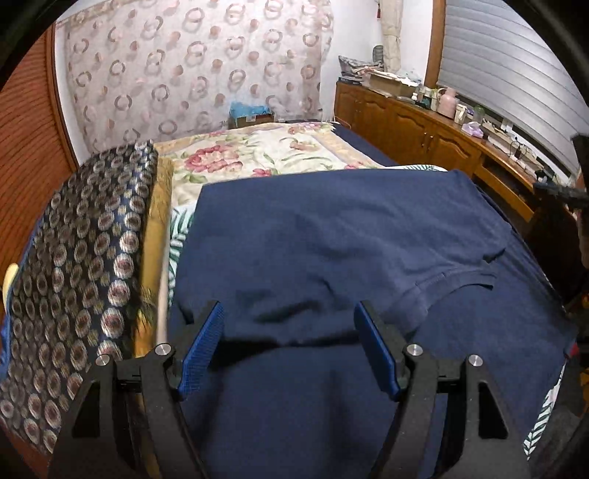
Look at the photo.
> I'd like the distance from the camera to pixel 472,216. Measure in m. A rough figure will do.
It's about 0.26 m away.
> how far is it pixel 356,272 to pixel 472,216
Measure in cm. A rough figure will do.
Approximately 25 cm.
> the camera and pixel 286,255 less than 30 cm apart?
yes
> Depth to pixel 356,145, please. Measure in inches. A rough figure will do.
Estimated at 42 in.
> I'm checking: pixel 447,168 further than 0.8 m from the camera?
yes
